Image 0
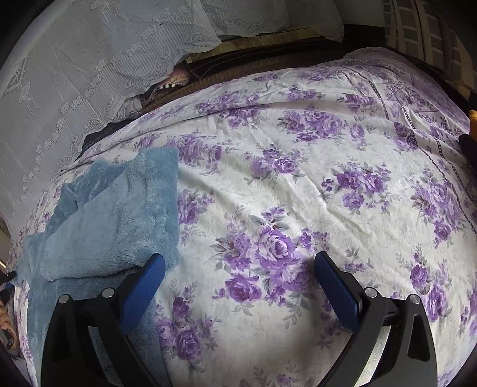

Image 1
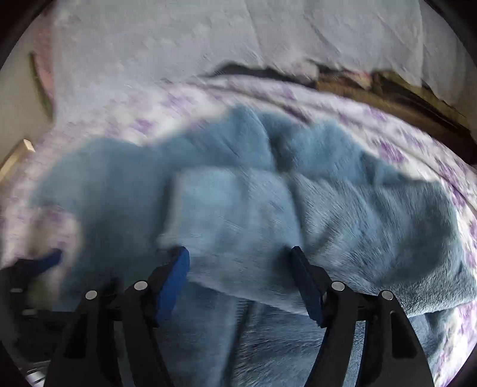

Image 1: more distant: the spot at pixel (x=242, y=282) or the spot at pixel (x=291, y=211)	The spot at pixel (x=291, y=211)
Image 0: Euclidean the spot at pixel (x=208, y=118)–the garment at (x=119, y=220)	6.7in
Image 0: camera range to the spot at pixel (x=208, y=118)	9.0in
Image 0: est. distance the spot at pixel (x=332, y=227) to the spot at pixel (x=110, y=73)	24.9in
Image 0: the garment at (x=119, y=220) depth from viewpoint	5.6in
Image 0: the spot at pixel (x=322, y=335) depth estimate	2.7in
